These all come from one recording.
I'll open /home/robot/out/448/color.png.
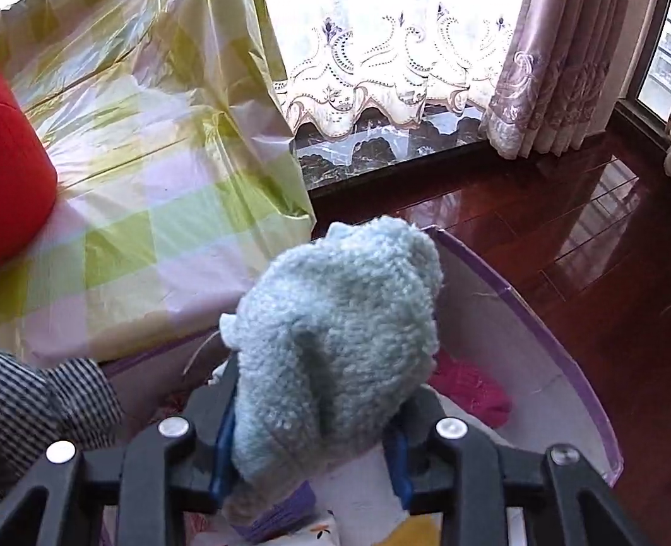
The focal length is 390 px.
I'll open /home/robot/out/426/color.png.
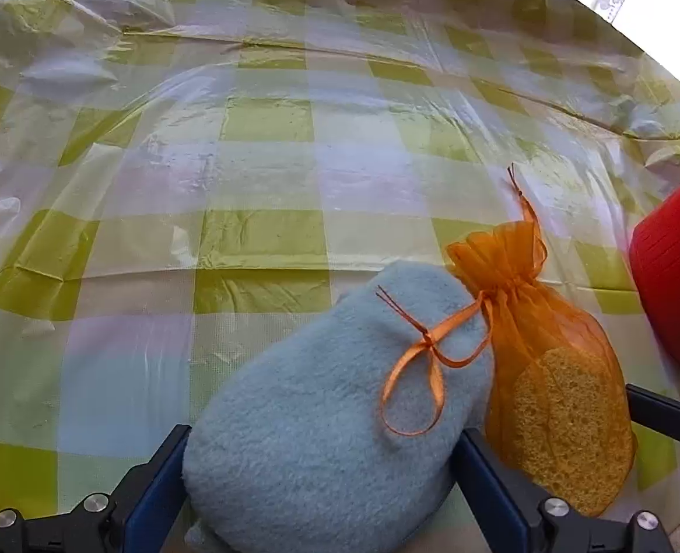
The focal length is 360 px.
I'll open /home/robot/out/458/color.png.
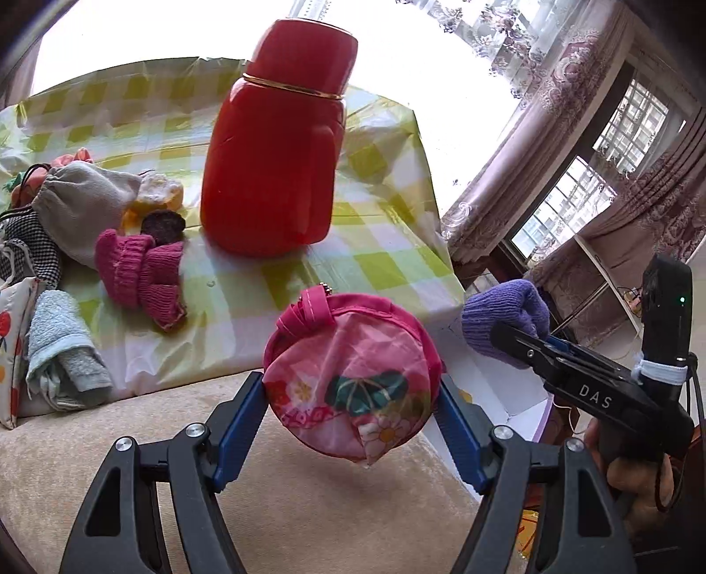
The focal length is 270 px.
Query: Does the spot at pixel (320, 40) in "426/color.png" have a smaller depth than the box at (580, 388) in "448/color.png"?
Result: no
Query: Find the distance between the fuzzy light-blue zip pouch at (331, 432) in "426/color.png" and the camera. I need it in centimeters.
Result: 8.6cm
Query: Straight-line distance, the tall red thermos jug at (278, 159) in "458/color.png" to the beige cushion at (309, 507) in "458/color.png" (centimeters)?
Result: 24.2cm
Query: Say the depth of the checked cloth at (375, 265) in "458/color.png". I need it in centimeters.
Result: 32.8cm
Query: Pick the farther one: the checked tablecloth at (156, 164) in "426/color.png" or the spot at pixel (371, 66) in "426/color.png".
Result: the spot at pixel (371, 66) in "426/color.png"
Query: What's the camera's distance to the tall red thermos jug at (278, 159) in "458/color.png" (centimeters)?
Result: 18.7cm
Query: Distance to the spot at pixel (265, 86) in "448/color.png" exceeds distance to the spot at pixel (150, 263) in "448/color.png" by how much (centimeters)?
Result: 4.2cm
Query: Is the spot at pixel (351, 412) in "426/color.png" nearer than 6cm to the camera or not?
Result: no
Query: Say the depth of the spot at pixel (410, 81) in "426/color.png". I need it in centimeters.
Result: 28.2cm
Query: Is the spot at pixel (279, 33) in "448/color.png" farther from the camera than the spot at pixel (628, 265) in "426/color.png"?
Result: yes
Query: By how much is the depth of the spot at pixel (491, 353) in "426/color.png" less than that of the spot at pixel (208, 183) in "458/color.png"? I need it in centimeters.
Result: 8.9cm
